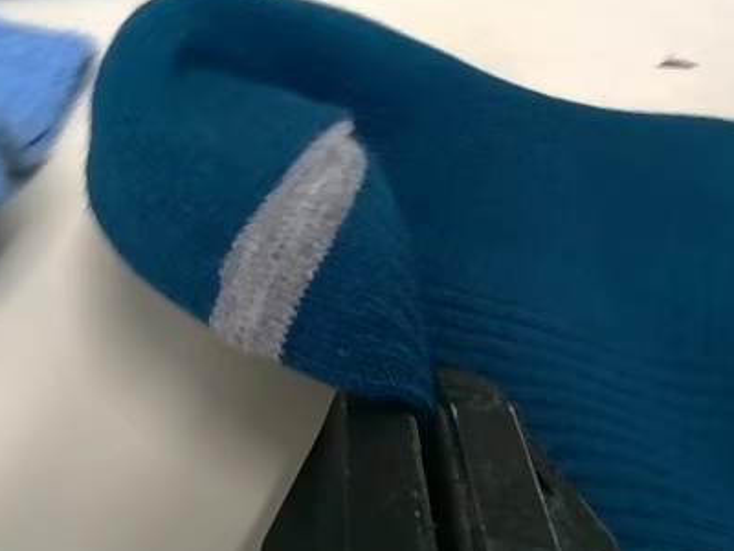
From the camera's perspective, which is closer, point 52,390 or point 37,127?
point 52,390

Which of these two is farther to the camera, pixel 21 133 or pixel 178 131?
pixel 21 133

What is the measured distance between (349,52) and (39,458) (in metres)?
0.073

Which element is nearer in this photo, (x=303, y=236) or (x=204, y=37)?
(x=303, y=236)

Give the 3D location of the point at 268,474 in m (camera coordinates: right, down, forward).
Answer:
(-0.013, 0.026, 0.092)

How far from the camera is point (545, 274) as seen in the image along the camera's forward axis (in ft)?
0.356

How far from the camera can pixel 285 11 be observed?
10.9 cm

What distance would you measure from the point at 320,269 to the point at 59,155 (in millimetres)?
66

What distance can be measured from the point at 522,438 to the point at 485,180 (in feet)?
0.173

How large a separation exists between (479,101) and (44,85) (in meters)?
0.075

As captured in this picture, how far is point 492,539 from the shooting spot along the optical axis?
0.061 m

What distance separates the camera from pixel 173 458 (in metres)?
0.093

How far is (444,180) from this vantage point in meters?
0.115

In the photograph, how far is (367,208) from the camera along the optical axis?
0.082 m

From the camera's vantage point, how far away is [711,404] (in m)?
0.102

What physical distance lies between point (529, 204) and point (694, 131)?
1.55 inches

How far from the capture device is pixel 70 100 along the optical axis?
12.6cm

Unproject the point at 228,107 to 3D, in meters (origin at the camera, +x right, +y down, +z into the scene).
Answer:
(-0.018, -0.021, 0.093)

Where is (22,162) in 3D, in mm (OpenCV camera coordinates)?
(-56, -18, 116)

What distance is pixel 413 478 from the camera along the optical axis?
0.066 m

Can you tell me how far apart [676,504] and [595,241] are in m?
0.041
